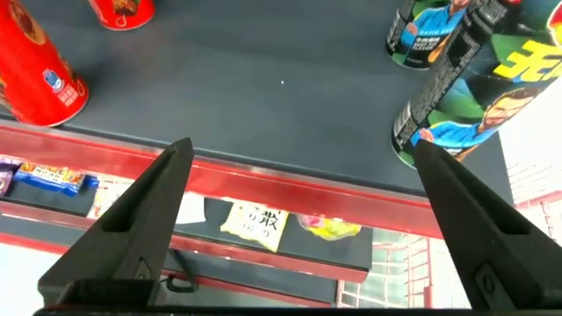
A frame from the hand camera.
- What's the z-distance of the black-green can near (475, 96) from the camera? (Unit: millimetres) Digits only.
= 176
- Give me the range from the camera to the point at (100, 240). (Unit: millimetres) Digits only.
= 76
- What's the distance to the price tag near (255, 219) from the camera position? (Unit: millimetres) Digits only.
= 642
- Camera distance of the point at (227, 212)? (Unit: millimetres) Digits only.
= 669
